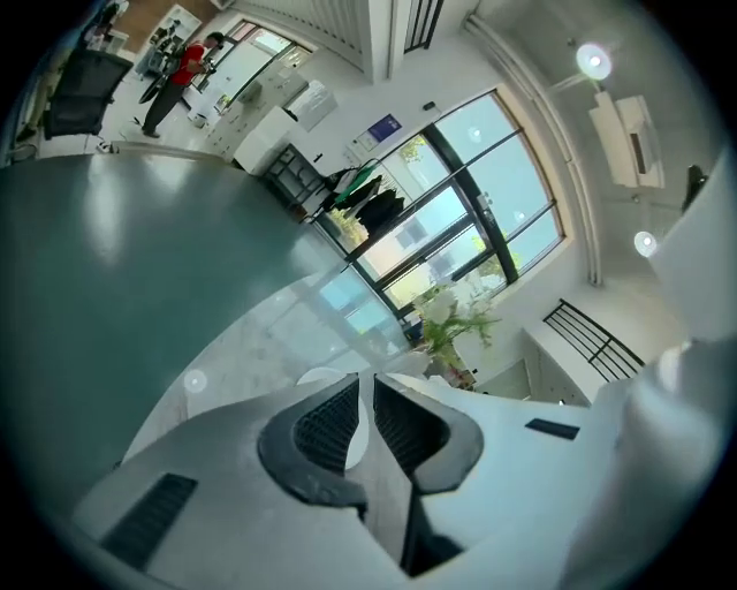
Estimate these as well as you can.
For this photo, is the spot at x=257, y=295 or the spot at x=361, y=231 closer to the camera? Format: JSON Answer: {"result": "spot at x=257, y=295"}
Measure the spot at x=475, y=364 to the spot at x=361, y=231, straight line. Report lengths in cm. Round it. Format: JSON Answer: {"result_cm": 395}
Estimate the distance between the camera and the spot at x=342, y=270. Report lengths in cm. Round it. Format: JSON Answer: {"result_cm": 273}
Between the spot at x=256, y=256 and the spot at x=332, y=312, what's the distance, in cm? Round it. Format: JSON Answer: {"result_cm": 127}
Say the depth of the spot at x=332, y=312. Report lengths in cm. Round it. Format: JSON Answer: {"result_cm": 41}
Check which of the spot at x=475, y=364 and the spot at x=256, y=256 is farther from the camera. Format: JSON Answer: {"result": "spot at x=475, y=364"}
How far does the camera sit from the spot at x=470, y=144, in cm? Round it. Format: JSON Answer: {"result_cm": 221}
